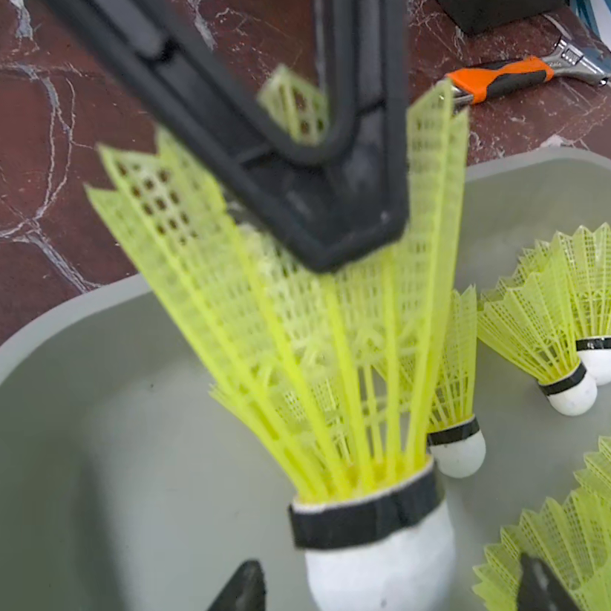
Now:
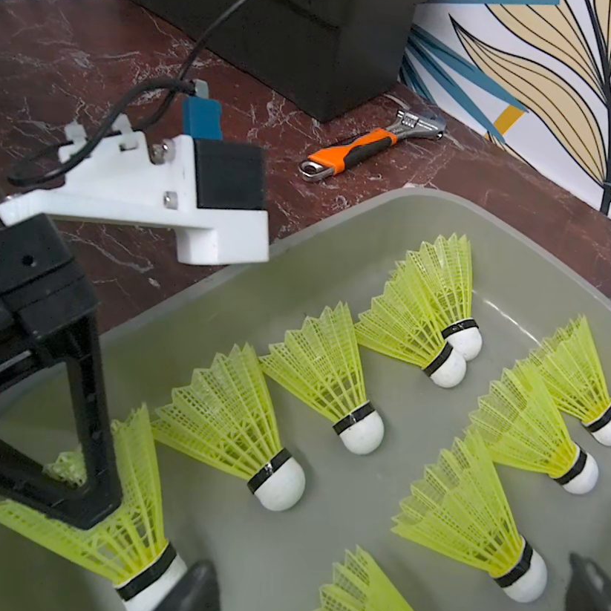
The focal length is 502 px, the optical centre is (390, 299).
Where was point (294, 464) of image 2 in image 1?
hidden
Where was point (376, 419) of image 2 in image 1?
[480, 442]
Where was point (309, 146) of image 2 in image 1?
[448, 61]
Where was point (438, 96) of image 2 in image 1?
[606, 31]
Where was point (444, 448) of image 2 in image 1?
[552, 498]
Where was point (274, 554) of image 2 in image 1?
hidden
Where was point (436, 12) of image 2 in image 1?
out of view
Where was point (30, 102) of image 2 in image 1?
out of view
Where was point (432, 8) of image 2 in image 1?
out of view
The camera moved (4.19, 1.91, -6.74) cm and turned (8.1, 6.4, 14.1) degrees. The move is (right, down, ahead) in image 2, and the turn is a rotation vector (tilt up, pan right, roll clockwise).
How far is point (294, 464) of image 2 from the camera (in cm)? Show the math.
Match in image 1: hidden, so can't triangulate
Depth by eye ≈ 26.6 cm
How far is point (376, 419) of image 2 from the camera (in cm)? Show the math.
Match in image 1: (480, 442)
Lens distortion: small, but non-square pixels can throw off triangulation
Depth by eye ≈ 29.3 cm
